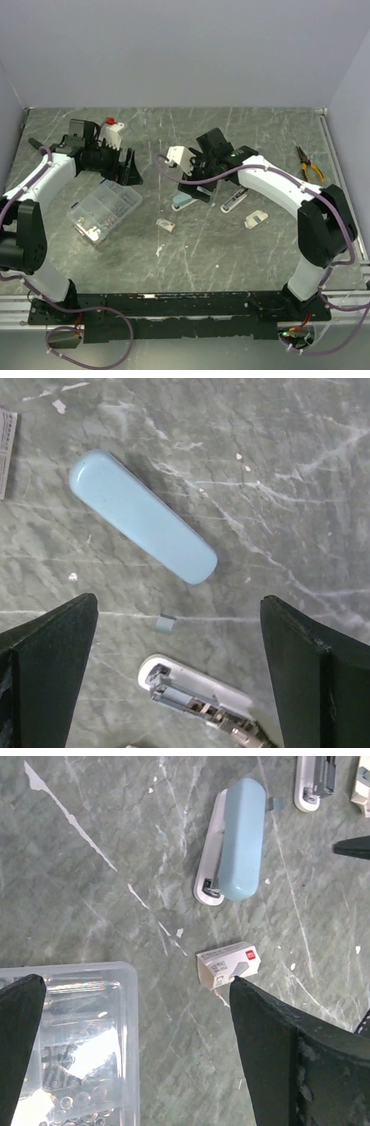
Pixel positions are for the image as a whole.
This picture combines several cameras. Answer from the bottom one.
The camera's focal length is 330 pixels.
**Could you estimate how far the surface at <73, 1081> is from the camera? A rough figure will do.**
21 centimeters.

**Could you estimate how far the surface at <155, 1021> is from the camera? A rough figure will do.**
29 centimeters.

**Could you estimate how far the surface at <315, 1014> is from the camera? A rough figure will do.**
39 centimeters.

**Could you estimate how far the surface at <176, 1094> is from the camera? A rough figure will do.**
30 centimeters.

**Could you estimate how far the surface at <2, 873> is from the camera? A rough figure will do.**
22 centimeters.

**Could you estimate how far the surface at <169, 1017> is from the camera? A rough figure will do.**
29 centimeters.

